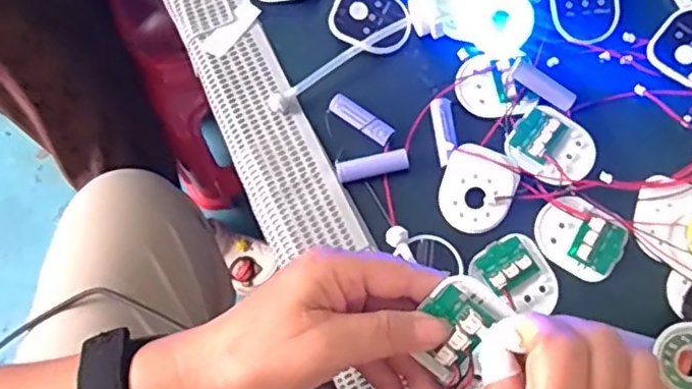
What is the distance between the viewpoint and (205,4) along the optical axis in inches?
19.50

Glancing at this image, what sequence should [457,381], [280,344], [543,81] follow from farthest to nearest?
[543,81] → [457,381] → [280,344]

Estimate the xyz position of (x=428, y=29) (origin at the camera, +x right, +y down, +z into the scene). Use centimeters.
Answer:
(6.2, -12.1, 45.7)

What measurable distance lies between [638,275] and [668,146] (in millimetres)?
100

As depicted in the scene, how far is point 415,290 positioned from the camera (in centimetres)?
29.5

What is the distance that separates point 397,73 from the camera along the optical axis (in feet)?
1.55

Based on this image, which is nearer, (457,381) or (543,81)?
(457,381)

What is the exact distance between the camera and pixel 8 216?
4.144 ft

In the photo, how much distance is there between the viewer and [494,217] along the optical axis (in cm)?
42.1

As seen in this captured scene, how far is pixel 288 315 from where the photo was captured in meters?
0.27

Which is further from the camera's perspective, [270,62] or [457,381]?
[270,62]

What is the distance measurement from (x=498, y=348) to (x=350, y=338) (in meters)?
0.07

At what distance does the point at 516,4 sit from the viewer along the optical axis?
0.44 m

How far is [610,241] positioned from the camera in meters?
0.41

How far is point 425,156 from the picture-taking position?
44.2 centimetres

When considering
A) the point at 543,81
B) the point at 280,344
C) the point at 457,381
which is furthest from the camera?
the point at 543,81

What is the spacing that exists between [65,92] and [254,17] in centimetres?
33.7

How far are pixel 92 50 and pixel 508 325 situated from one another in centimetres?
62.0

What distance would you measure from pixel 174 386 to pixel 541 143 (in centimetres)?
27.8

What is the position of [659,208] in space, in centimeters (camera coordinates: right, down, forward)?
(21.4, 0.9, 41.1)

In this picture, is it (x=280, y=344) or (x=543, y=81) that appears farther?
(x=543, y=81)

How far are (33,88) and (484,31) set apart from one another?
0.49 m

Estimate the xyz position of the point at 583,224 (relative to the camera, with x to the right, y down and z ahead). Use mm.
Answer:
(162, 20, 414)
